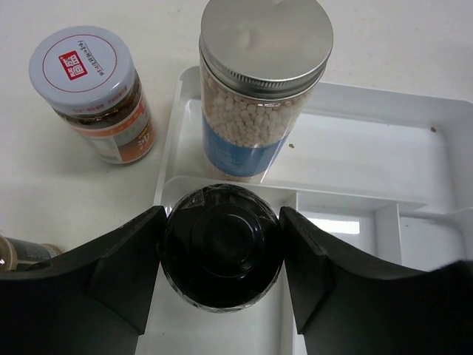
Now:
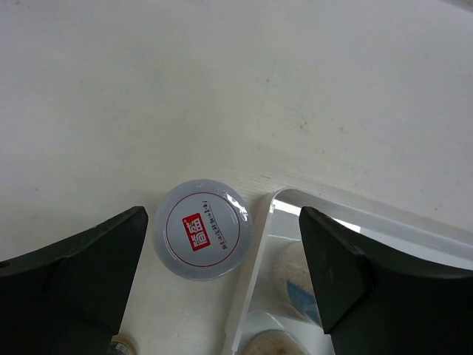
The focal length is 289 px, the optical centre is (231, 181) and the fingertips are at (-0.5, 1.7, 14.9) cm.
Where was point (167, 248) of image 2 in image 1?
[43, 81]
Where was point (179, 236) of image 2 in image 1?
[55, 70]
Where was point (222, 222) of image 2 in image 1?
[99, 55]
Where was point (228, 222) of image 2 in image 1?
[104, 54]
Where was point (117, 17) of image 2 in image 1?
out of view
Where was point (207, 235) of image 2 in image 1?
[84, 66]
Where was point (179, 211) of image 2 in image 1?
[55, 51]
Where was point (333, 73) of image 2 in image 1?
out of view
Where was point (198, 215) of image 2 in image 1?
[74, 52]
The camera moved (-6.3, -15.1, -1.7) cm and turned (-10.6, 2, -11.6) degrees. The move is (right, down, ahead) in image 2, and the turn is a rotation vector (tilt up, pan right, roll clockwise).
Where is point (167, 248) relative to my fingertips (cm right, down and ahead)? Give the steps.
In image 1: (43, 81)
Lens distortion: small
With the camera's turn undone = (43, 81) rotated by (10.6, -2, 11.6) degrees = (41, -30)
Shift in y = -30 - 248 = -278 px
Pixels from centre = -30 - 181 = -211 px
Depth = (focal length * move down - pixels from centre * move ahead) / shift = (289 * (-15.1) - (-211) * (-1.7)) / (-278) = (-4363.9 - 358.7) / (-278) = -4722.6 / (-278) = 17.0 cm
Right of the camera = (x - centre x) * depth / focal length = (167 - 231) * 17.0 / 289 = -3.8 cm
Down from the camera = (y - centre y) * depth / focal length = (248 - 181) * 17.0 / 289 = 3.9 cm
Offset = (right, down, depth) - fingertips = (-3.8, 3.9, 17.0) - (-0.5, 1.7, 14.9) = (-3.3, 2.2, 2.1) cm
Would the fingertips close on that exact spot? no
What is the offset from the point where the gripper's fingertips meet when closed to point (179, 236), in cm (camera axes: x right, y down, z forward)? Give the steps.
In image 1: (55, 70)
Lens distortion: small
With the camera's turn undone = (55, 70) rotated by (10.6, -2, 11.6) degrees = (56, -41)
Shift in y = -41 - 236 = -277 px
Pixels from centre = -41 - 181 = -222 px
Depth = (focal length * move down - pixels from centre * move ahead) / shift = (289 * (-15.1) - (-222) * (-1.7)) / (-277) = (-4363.9 - 377.4) / (-277) = -4741.3 / (-277) = 17.1 cm
Right of the camera = (x - centre x) * depth / focal length = (179 - 231) * 17.1 / 289 = -3.1 cm
Down from the camera = (y - centre y) * depth / focal length = (236 - 181) * 17.1 / 289 = 3.3 cm
Offset = (right, down, depth) - fingertips = (-3.1, 3.3, 17.1) - (-0.5, 1.7, 14.9) = (-2.6, 1.6, 2.2) cm
Would the fingertips close on that exact spot? no
